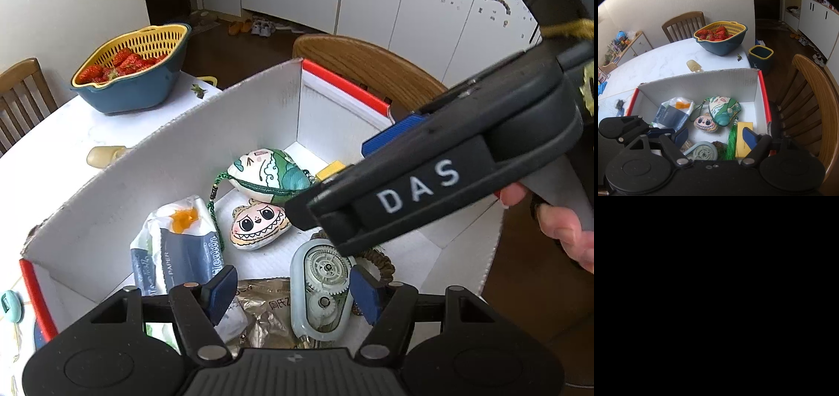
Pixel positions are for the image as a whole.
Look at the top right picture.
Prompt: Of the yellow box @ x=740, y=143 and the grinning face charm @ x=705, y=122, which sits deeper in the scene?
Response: grinning face charm

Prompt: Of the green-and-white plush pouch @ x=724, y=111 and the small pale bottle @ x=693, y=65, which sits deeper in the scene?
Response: small pale bottle

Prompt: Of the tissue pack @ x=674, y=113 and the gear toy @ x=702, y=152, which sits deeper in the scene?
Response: tissue pack

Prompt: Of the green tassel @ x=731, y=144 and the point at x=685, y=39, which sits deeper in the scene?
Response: point at x=685, y=39

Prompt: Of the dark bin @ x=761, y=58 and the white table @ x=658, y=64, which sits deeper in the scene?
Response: dark bin

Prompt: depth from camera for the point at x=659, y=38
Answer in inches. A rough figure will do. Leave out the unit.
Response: 43

